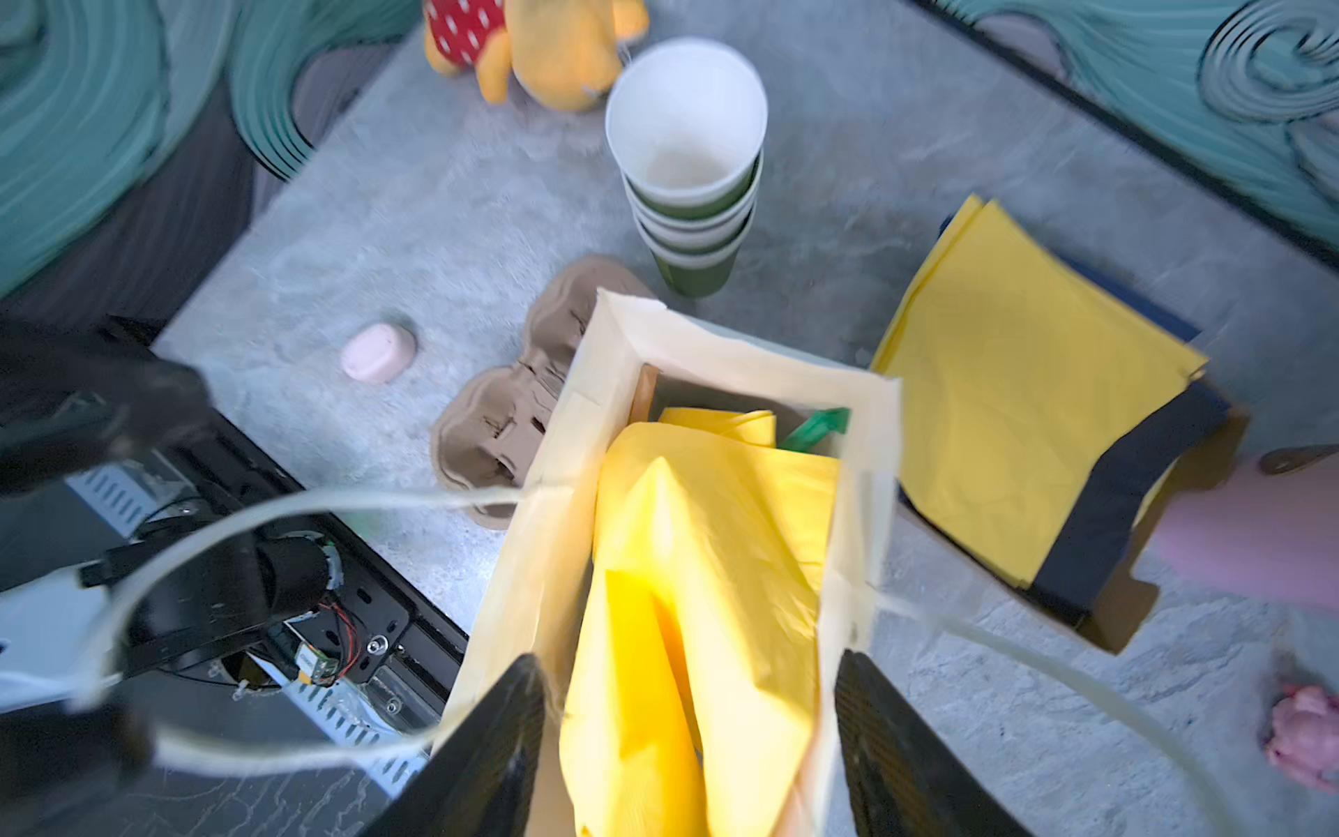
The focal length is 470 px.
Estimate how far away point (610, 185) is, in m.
0.460
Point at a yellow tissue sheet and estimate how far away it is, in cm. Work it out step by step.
Location: (1034, 370)
Edge pixels: (897, 314), (1095, 461)
Size in pixels = √((1095 - 897)² + (461 - 314)²) = 247 px
Actual size ≈ 19.9 cm
Distance from the camera = focal length · actual size / size in pixels = 470 · 19.9 / 247 = 37.9 cm
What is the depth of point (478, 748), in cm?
6.7
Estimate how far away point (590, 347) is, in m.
0.174
